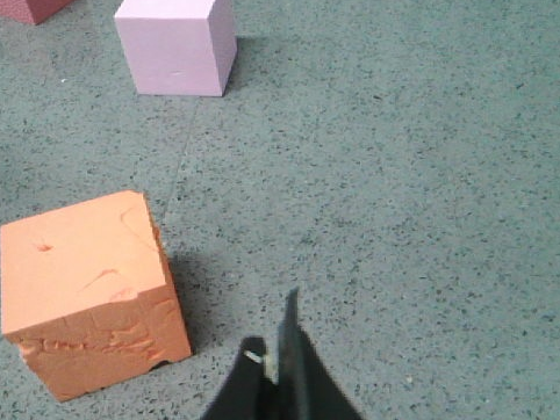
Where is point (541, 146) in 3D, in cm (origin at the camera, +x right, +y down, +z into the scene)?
(15.7, -3.8, 35.0)

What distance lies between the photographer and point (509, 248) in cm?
29.9

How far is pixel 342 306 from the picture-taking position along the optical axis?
0.923 feet

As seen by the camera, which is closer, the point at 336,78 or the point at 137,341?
the point at 137,341

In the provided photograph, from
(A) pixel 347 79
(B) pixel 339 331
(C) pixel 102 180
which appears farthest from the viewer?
(A) pixel 347 79

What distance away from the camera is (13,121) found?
0.40 meters

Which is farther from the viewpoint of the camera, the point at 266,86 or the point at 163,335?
the point at 266,86

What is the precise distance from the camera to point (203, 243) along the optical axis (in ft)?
1.03

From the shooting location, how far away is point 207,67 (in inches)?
15.31

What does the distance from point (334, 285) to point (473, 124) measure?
0.15 m

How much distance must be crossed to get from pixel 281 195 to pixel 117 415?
0.492 ft

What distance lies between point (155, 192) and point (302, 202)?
90 mm

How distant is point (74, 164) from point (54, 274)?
152 mm

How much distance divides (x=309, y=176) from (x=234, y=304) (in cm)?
9.9

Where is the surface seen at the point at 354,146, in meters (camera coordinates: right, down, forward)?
(0.047, -0.040, 0.360)

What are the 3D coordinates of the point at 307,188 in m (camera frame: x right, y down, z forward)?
(0.016, -0.013, 0.338)

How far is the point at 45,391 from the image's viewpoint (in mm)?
260

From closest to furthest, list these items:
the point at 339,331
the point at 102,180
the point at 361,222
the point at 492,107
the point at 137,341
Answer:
the point at 137,341 < the point at 339,331 < the point at 361,222 < the point at 102,180 < the point at 492,107

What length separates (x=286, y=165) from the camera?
13.89 inches

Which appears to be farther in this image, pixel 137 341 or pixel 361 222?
pixel 361 222

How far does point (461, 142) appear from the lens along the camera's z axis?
35.8 centimetres

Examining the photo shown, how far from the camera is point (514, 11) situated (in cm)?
45.6

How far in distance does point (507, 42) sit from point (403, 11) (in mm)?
86
